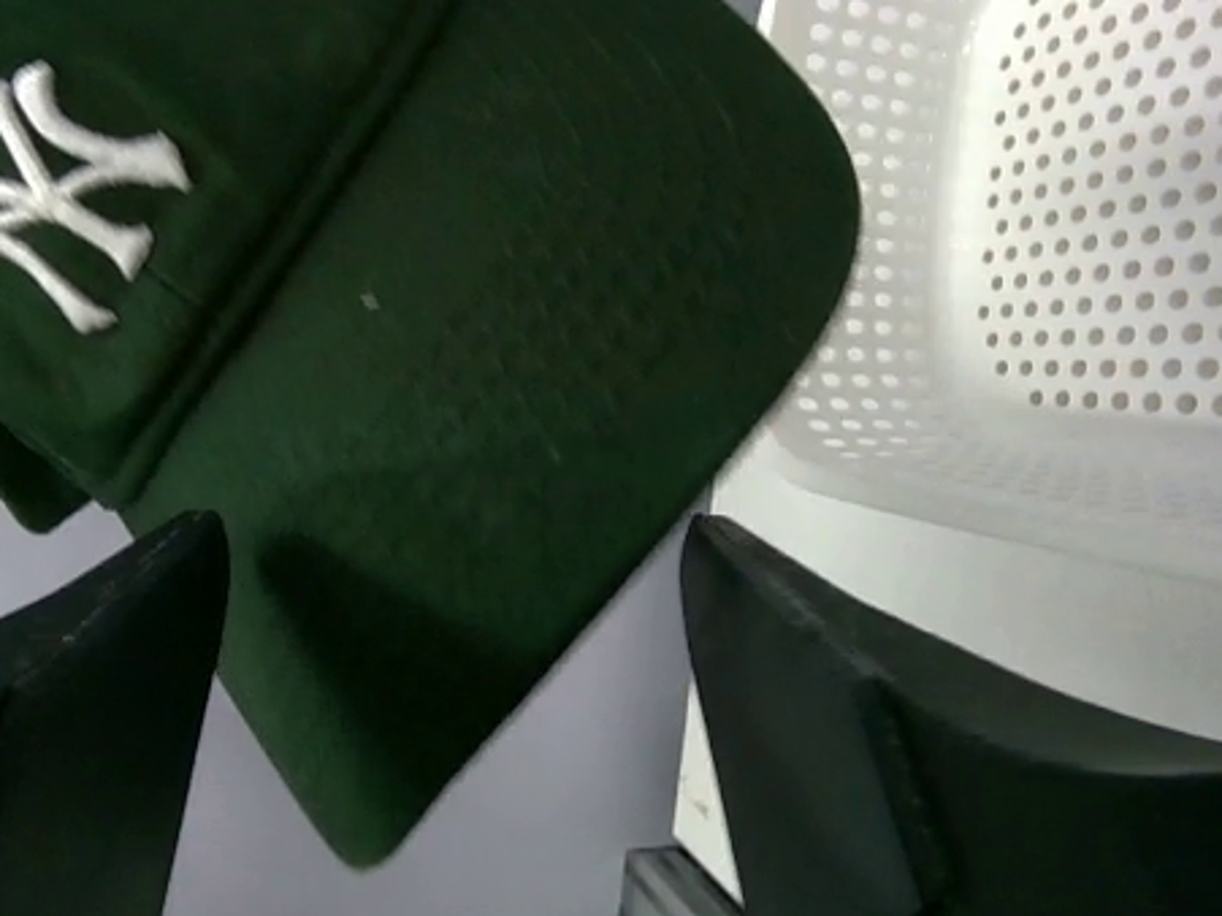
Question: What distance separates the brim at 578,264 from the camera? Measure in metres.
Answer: 0.14 metres

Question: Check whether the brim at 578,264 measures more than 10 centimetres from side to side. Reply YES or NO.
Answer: NO

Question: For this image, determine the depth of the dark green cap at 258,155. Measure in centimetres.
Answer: 15 centimetres

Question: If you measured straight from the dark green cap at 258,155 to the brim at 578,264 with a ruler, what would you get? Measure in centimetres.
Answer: 5 centimetres

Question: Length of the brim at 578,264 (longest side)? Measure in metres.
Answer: 0.12 metres

